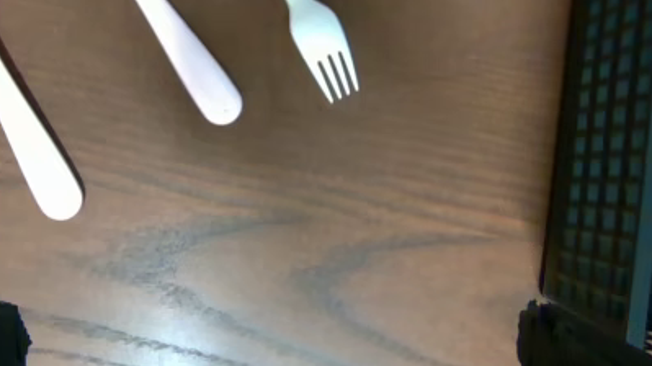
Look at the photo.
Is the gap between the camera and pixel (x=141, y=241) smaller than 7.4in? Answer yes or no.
no
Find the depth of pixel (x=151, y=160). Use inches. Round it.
Looks like 11in.
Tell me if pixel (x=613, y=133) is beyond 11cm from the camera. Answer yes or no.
yes
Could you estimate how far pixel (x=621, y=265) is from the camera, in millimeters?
It's roughly 239mm from the lens.
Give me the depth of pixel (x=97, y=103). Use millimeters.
About 269mm.
